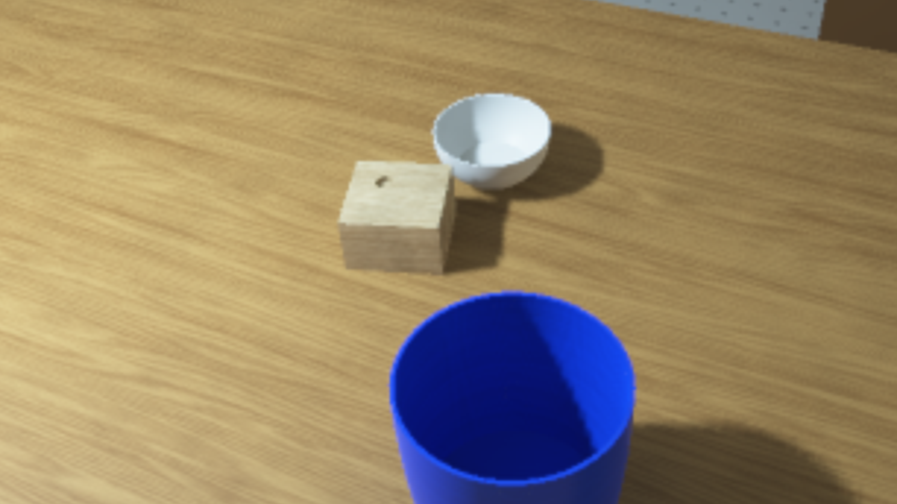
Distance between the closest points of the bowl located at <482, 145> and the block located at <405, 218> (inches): 0.4
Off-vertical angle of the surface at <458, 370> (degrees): 4
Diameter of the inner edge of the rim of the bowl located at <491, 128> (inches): 3.6
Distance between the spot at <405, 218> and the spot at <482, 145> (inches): 6.0
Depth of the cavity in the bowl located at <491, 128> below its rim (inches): 1.5
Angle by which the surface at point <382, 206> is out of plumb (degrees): 90
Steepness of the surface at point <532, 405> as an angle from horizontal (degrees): 83
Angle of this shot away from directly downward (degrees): 46
